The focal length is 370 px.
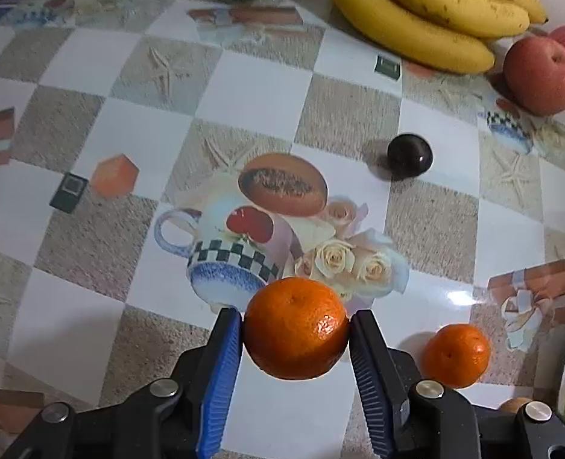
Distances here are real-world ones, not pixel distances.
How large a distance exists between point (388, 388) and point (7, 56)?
35.3 centimetres

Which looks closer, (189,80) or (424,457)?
(424,457)

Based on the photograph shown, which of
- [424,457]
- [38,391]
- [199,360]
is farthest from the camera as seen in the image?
[38,391]

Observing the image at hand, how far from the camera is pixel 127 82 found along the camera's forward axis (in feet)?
0.758

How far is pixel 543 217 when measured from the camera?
0.779 ft

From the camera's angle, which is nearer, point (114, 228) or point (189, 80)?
point (114, 228)

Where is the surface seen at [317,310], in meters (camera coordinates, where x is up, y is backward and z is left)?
(-0.026, -0.115, -0.011)

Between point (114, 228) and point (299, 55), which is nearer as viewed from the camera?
point (114, 228)

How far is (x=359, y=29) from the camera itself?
266 mm

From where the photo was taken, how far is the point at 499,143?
25.2 cm

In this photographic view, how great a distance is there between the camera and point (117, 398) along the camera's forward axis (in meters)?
0.172

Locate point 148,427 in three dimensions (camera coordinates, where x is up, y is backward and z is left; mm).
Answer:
(-40, -64, 27)

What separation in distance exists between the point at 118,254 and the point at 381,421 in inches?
6.83

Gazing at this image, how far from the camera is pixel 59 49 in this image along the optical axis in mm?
234

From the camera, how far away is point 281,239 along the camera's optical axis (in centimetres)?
21.1

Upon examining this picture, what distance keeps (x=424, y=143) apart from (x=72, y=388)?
25.5 centimetres

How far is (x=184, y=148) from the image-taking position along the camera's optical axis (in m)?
0.222

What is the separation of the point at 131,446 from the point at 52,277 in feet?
0.557

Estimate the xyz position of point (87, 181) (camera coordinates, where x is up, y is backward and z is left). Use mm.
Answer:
(29, -208, 123)

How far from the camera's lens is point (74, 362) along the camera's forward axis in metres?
0.175

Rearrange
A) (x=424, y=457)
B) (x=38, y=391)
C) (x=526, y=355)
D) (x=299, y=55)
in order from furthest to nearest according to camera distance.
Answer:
(x=299, y=55), (x=526, y=355), (x=38, y=391), (x=424, y=457)

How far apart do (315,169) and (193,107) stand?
3.58 inches

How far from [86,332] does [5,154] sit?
5.65 inches
